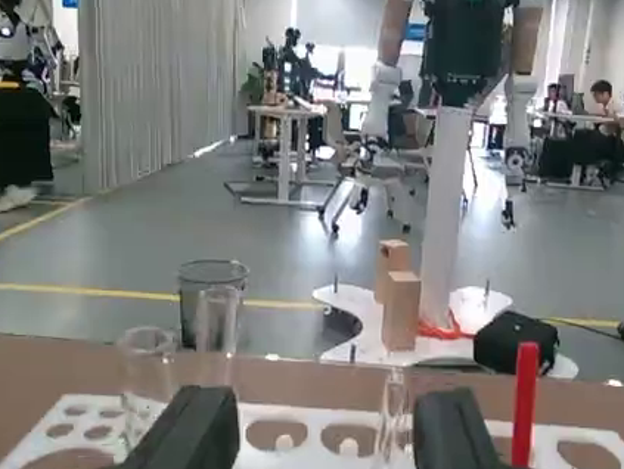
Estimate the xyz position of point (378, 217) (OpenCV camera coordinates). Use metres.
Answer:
(0.510, -0.130, 4.326)

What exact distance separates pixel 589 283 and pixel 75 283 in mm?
2610

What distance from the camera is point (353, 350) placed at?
183.1 centimetres

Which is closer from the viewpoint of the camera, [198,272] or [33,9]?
[198,272]

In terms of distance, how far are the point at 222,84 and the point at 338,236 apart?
4.537 meters

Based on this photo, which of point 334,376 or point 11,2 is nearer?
point 334,376

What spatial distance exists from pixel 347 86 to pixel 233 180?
2.402 meters

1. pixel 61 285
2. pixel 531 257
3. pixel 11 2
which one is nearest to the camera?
pixel 61 285

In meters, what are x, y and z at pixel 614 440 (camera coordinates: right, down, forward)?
(0.123, 0.084, 0.221)

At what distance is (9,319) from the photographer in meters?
2.316

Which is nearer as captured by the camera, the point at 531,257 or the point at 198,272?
the point at 198,272

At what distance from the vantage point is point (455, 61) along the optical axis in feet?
5.844

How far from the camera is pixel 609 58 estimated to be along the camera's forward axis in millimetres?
6571

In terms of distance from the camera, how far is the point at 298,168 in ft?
17.971

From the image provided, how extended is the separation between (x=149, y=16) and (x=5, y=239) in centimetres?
275.5

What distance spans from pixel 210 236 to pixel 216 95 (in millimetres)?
4260

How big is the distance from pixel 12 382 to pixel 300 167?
5.089 metres

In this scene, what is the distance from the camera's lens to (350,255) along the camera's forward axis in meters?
3.345

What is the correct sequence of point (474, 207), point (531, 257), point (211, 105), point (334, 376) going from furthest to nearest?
point (211, 105)
point (474, 207)
point (531, 257)
point (334, 376)

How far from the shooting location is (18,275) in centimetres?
281.1

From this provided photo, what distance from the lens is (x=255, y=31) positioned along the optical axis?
7.211 metres

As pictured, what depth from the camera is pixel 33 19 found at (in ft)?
18.180

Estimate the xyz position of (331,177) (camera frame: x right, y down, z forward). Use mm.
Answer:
(205, -582, 5847)
